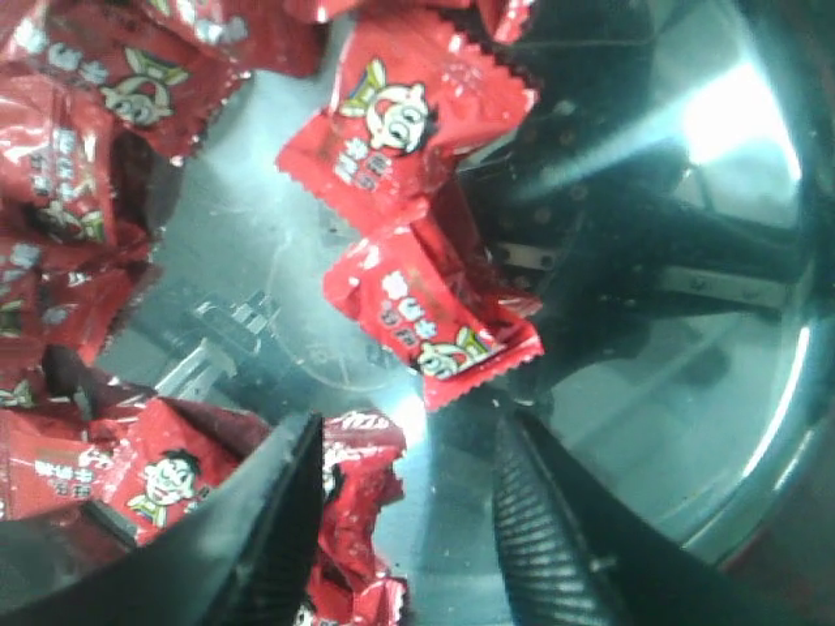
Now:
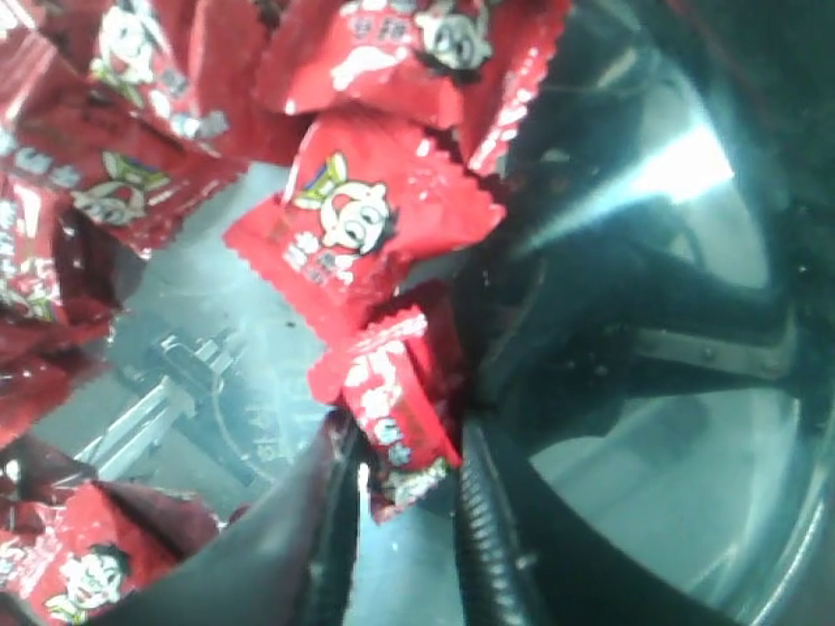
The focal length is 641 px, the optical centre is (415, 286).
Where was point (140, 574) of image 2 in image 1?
[209, 474]
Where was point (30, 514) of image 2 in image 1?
[103, 429]
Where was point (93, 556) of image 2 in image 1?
[166, 460]
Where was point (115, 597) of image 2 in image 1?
[189, 494]
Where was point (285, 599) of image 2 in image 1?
on the gripper
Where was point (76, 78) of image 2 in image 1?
out of view
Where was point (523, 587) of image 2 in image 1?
on the gripper
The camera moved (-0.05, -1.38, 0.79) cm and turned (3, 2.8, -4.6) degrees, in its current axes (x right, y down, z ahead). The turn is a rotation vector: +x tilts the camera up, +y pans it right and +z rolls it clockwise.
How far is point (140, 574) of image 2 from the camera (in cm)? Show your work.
Match in image 1: (209, 474)
Lens distortion: small
With the camera's turn undone = (209, 474) rotated by (-3, -2.8, 4.6) degrees = (154, 496)
Disparity in y = 496 - 574 = -78 px
Pixels from centre = 496 - 286 = 210 px
Depth = (focal length * move down - pixels from centre * move ahead) / disparity = (641 * (-1.38) - 210 * 0.79) / (-78) = (-884.58 - 165.9) / (-78) = -1050.48 / (-78) = 13.5 cm
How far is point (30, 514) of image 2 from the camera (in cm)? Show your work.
Match in image 1: (103, 429)
Lens distortion: small
With the camera's turn undone = (103, 429) rotated by (-3, -2.8, 4.6) degrees = (47, 441)
Disparity in y = 441 - 514 = -73 px
Pixels from centre = 441 - 286 = 155 px
Depth = (focal length * move down - pixels from centre * move ahead) / disparity = (641 * (-1.38) - 155 * 0.79) / (-73) = (-884.58 - 122.45) / (-73) = -1007.03 / (-73) = 13.8 cm
